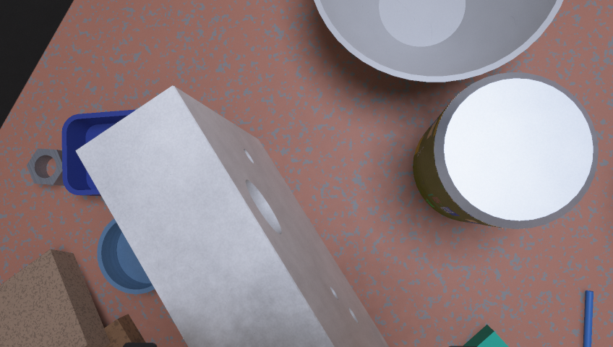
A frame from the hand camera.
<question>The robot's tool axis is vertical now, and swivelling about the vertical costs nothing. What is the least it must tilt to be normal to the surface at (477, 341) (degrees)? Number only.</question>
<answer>89</answer>
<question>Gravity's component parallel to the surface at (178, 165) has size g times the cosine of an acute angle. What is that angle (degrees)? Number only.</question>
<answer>90</answer>
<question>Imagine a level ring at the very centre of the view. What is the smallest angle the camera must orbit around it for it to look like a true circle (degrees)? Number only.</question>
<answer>8</answer>
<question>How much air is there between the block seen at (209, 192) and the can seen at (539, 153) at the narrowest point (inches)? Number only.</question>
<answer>2.9</answer>
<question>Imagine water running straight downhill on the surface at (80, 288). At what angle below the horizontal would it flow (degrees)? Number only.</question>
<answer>90</answer>
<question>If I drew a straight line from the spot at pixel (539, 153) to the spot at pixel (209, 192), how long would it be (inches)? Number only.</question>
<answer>5.9</answer>
